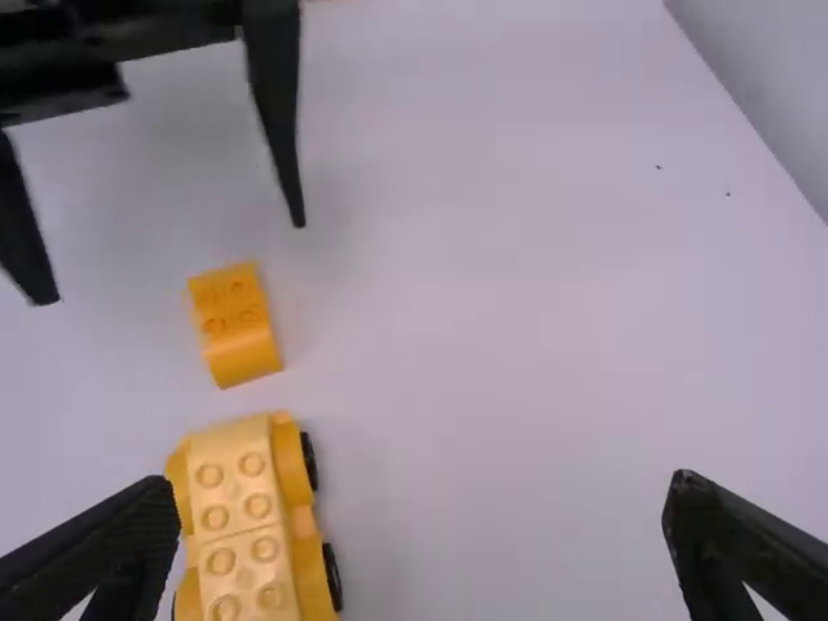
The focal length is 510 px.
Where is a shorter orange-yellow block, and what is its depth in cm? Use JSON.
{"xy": [236, 324], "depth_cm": 23.8}
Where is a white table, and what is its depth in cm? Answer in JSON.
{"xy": [518, 324], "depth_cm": 27.4}
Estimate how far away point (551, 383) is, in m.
0.261
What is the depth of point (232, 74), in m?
0.333
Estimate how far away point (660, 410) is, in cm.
26.0
